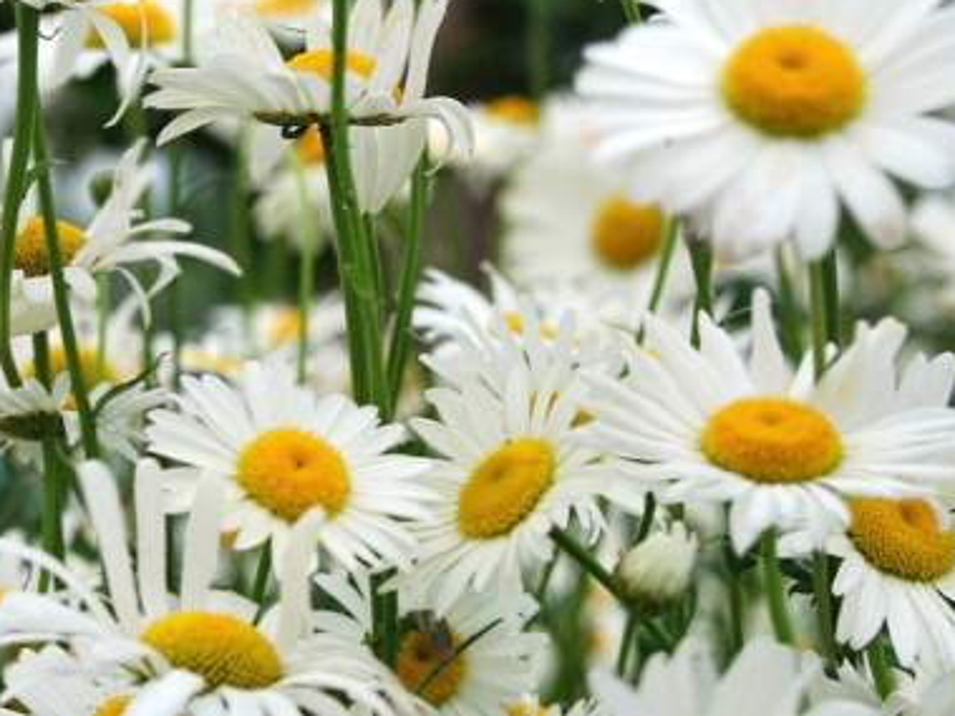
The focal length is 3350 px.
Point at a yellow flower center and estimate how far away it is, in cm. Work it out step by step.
Pixel: (772, 439)
Edges: (701, 432), (842, 450)
Apparent size = √((842 - 701)² + (450 - 432)²) = 142 px
Physical size ≈ 2.2 cm
Depth = focal length × physical size / apparent size = 3350 × 2.2 / 142 = 51.9 cm
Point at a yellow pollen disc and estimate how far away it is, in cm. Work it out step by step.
Pixel: (215, 649)
Edges: (147, 629), (280, 669)
Apparent size = √((280 - 147)² + (669 - 629)²) = 139 px
Physical size ≈ 2.2 cm
Depth = focal length × physical size / apparent size = 3350 × 2.2 / 139 = 53.0 cm
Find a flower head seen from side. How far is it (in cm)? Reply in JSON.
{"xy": [789, 84], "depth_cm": 49.5}
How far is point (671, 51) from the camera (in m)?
0.499
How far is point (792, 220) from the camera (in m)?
0.484
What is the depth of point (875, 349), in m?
0.542
